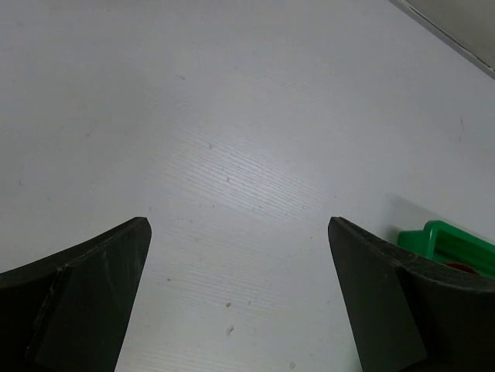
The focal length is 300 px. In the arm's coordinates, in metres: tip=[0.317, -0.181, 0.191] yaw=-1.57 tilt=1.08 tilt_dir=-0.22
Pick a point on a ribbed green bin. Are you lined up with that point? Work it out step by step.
Ribbed green bin: at (473, 249)
Spot straight below the gripper: (179, 229)
Offset right in the image ≈ 0.388 m
Offset up in the image ≈ -0.028 m
Image right, in the arm's axes = (cos(yaw), sin(yaw)) = (cos(-1.57), sin(-1.57)) = (0.001, -1.000)
Image up, in the arm's axes = (-sin(yaw), cos(yaw)) = (1.000, 0.001)
Move = offset right · image right + offset up · image up = 0.388 · (0.001, -1.000) + (-0.028) · (1.000, 0.001) = (-0.028, -0.388) m
Goal = tip + move = (0.317, -0.181) + (-0.028, -0.388) = (0.289, -0.569) m
Length of the move = √((-0.028)² + (-0.388)²) = 0.389 m
Lined up (within 0.02 m)? 0.389 ≥ 0.02, so no
